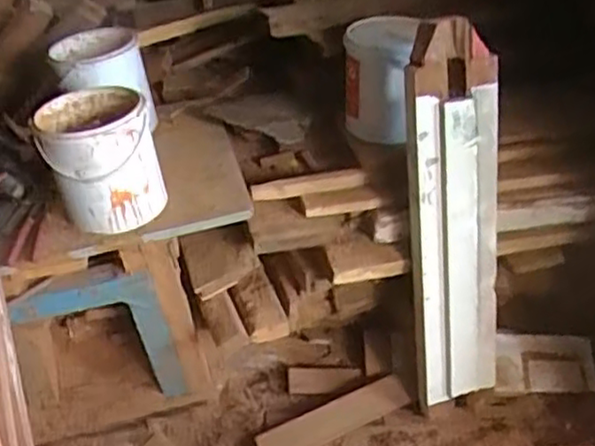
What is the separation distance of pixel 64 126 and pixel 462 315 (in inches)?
31.55

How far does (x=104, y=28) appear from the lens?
1.529 metres

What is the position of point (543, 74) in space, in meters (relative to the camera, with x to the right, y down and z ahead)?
(0.503, -0.304, 1.450)

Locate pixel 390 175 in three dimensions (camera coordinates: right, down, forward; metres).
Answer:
(0.171, -0.087, 1.293)

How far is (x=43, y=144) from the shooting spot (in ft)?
3.499

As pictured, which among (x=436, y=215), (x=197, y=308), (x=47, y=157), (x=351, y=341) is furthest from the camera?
(x=351, y=341)

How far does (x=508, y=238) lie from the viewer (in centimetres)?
134.3

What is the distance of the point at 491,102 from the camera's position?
1131 millimetres

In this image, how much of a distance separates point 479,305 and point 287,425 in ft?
1.508

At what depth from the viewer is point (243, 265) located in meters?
1.323

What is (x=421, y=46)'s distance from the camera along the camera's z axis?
3.617ft

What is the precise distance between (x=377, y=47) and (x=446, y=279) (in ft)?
1.444

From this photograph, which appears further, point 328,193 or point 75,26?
point 75,26

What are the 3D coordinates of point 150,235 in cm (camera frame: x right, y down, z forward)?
(-24.8, 2.2, 117.9)

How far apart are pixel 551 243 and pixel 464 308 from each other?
0.721ft

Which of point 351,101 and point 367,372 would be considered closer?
point 351,101

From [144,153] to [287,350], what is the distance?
2.068 ft

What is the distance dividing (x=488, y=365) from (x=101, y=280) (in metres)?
0.761

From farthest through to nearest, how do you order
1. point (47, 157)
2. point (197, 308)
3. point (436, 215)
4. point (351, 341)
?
point (351, 341), point (197, 308), point (436, 215), point (47, 157)

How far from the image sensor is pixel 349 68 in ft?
4.225

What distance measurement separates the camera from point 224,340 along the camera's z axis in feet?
4.608

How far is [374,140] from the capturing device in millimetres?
1354
